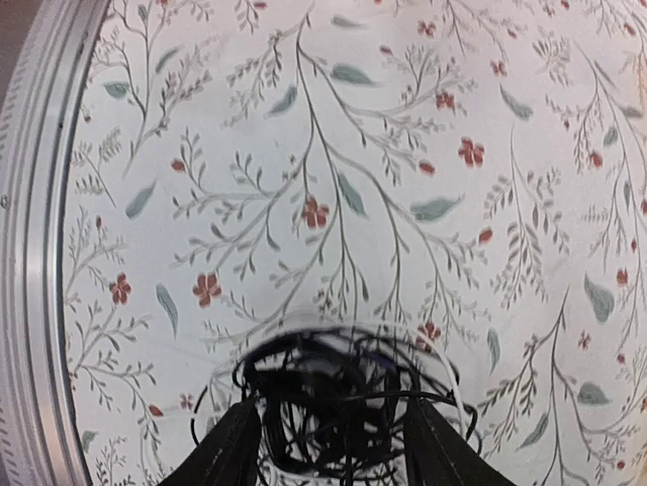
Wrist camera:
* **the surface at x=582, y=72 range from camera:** 18.0 cm.
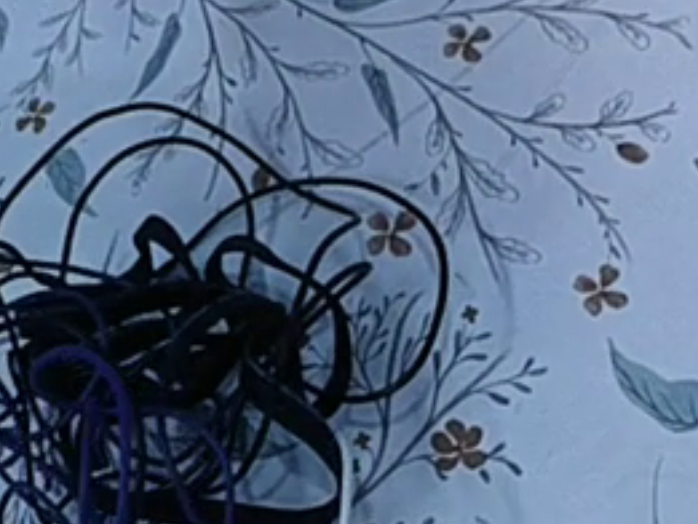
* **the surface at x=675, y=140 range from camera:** 22.1 cm.
